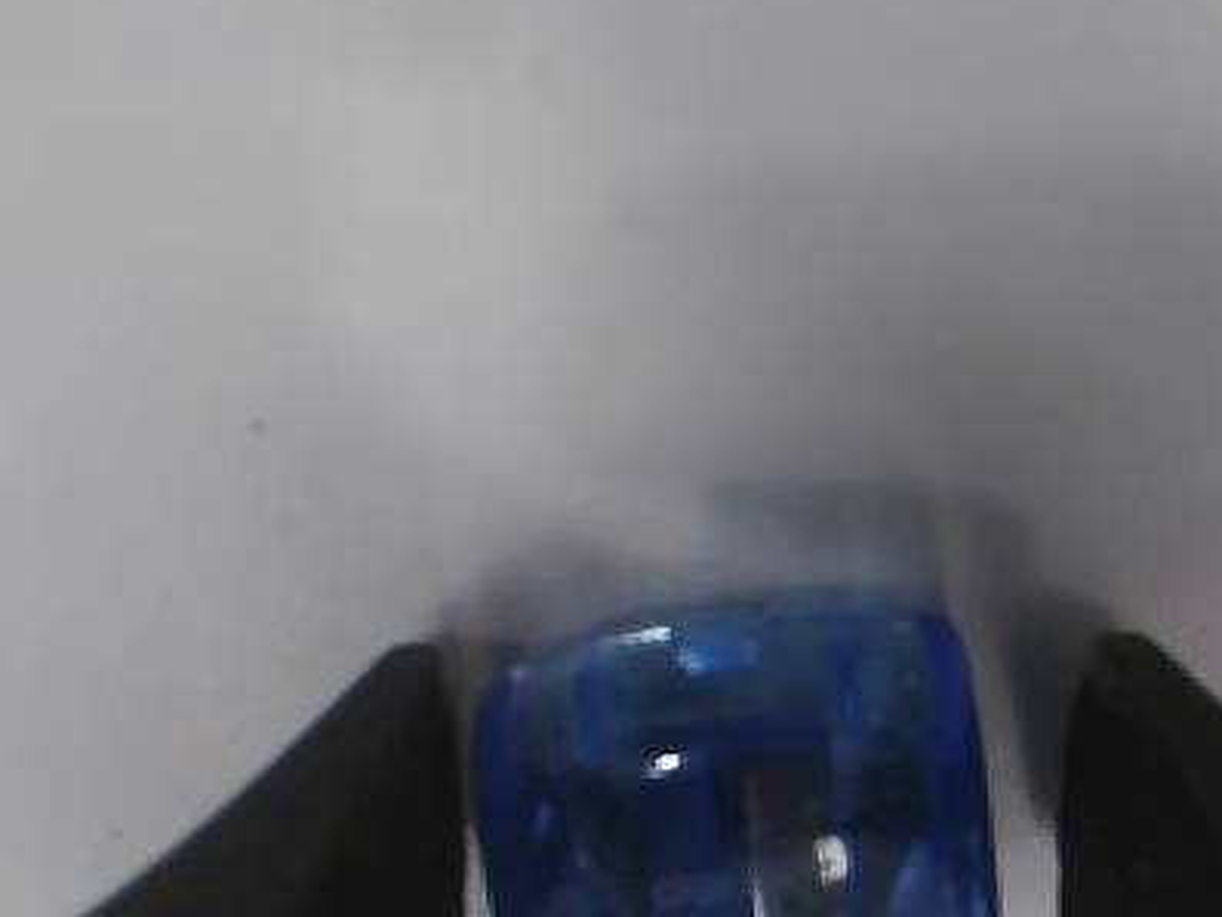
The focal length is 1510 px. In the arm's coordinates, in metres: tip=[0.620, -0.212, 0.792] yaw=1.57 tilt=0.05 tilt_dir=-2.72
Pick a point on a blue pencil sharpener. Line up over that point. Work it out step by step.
Blue pencil sharpener: at (740, 869)
Spot straight below the gripper: (755, 683)
Error right in the image ~ -0.002 m
Error up in the image ~ -0.003 m
Image right, in the arm's axes = (cos(yaw), sin(yaw)) = (cos(1.57), sin(1.57)) = (0.001, 1.000)
Image up, in the arm's axes = (-sin(yaw), cos(yaw)) = (-1.000, 0.001)
Move = error right * image right + error up * image up = -0.002 * (0.001, 1.000) + (-0.003) * (-1.000, 0.001) = (0.003, -0.002) m
Goal = tip + move = (0.620, -0.212) + (0.003, -0.002) = (0.623, -0.214) m
Length of the move = sqrt(0.003**2 + (-0.002)**2) = 0.004 m
Lined up already (within 0.02 m)? 0.004 < 0.02, so yes
